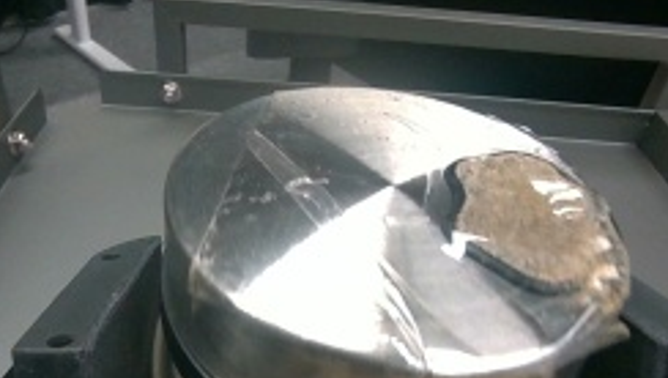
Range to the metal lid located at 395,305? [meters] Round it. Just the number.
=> 0.06
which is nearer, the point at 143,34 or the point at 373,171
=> point at 373,171
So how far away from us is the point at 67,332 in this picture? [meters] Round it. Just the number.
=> 0.07
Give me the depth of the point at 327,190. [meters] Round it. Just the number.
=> 0.07
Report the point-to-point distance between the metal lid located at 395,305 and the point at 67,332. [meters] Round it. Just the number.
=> 0.04
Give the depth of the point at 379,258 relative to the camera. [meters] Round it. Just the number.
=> 0.07
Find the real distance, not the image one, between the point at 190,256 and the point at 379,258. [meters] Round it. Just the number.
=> 0.02
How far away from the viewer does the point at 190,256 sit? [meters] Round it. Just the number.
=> 0.06
